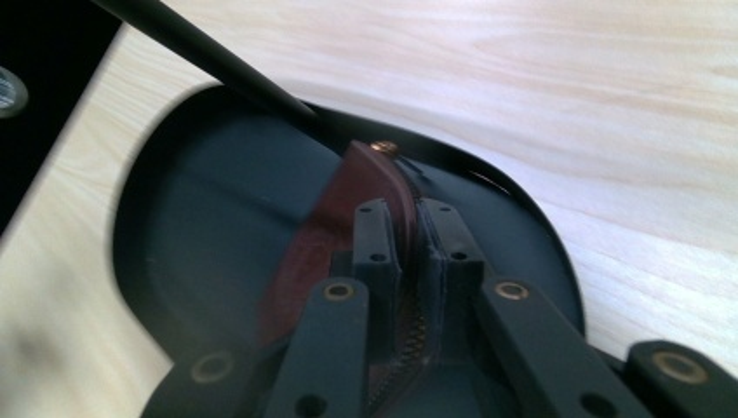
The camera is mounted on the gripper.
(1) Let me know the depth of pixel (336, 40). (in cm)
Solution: It's 24.4 centimetres away.
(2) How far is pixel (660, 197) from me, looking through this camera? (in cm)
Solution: Roughly 14.0 centimetres.
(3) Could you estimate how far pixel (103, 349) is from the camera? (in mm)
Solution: The camera is 271 millimetres from pixel (103, 349).
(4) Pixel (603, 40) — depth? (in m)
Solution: 0.165 metres, roughly.
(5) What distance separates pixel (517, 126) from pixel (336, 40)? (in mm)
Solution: Around 134 millimetres.
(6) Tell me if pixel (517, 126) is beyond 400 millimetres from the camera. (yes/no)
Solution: No.
